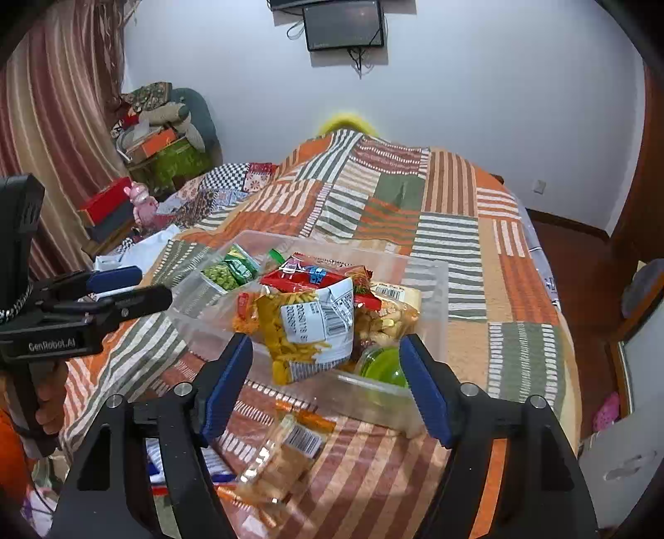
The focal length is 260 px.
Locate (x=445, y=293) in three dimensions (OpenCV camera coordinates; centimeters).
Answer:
(10.6, 1.6, 20.6)

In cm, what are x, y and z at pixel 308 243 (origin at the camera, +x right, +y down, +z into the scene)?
(-1.8, -3.7, 29.4)

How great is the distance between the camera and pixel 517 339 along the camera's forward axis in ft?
0.680

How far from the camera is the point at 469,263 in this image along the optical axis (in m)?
0.359

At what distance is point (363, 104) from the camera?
1164 millimetres

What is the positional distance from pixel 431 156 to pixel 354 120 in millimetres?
853

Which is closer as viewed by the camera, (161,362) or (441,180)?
(161,362)

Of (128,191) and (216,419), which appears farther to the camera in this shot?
(128,191)

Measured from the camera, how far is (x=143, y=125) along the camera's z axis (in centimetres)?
110.8

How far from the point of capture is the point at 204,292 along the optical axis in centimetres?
26.3

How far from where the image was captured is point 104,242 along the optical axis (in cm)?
79.2

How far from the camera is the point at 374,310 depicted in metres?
0.189

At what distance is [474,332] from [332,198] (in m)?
0.369

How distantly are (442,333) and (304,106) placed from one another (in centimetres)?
148.6

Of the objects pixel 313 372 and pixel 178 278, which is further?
pixel 178 278

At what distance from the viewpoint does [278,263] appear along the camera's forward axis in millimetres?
305

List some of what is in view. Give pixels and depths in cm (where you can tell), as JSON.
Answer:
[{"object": "yellow pack", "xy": [299, 332], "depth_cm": 13.7}, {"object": "green lid", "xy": [382, 367], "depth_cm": 18.6}, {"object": "clear biscuit pack", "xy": [282, 460]}, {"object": "bin", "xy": [428, 290], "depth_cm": 26.1}]

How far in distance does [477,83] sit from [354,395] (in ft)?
4.953
